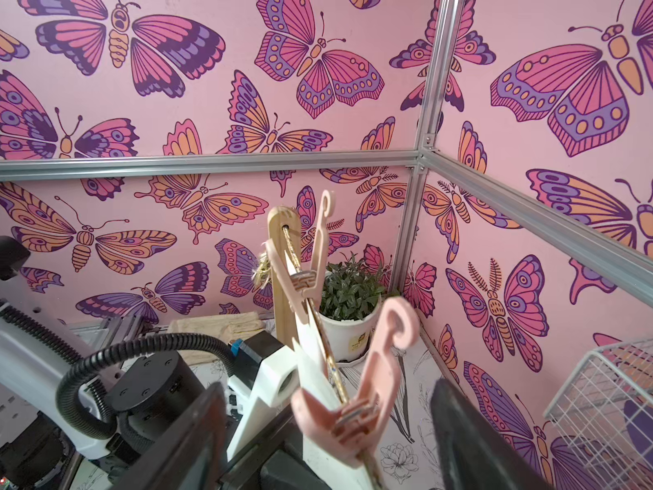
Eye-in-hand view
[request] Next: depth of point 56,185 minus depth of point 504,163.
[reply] 8.4 centimetres
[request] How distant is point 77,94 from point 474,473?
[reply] 70.5 centimetres
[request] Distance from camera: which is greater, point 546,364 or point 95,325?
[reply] Point 95,325
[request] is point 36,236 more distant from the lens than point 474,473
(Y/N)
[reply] Y
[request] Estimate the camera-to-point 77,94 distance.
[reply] 48.8 centimetres
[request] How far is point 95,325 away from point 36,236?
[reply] 24.2 centimetres
